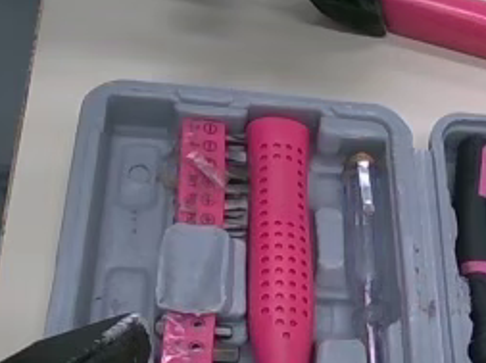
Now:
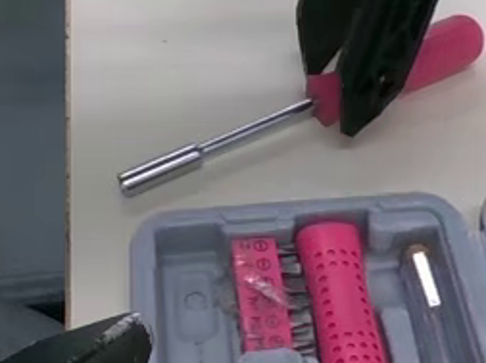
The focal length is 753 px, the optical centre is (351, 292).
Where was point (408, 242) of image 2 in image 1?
[354, 150]
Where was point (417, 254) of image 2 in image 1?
[362, 163]
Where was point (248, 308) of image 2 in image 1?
[187, 184]
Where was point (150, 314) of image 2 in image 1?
[89, 176]
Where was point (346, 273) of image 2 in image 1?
[288, 167]
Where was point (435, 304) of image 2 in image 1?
[369, 211]
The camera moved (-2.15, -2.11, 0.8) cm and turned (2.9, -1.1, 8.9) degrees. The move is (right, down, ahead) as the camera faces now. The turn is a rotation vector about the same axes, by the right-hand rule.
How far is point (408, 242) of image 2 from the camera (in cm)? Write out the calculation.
Match in image 1: (354, 150)
Lens distortion: small
Corrected for the turn = (354, 150) rotated by (-2.9, 1.1, -8.9) degrees = (349, 189)
Parallax in x = 349 - 408 = -59 px
Pixels from centre = 349 - 351 = -2 px
Depth = (focal length * move right - pixels from centre * move ahead) / parallax = (753 * (-2.15) - (-2) * 0.8) / (-59) = (-1618.95 - (-1.6)) / (-59) = -1617.35 / (-59) = 27.4 cm
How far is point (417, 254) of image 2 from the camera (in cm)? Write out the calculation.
Match in image 1: (362, 163)
Lens distortion: small
Corrected for the turn = (362, 163) rotated by (-2.9, 1.1, -8.9) degrees = (359, 200)
Parallax in x = 359 - 417 = -58 px
Pixels from centre = 359 - 351 = 8 px
Depth = (focal length * move right - pixels from centre * move ahead) / parallax = (753 * (-2.15) - 8 * 0.8) / (-58) = (-1618.95 - 6.4) / (-58) = -1625.35 / (-58) = 28.0 cm
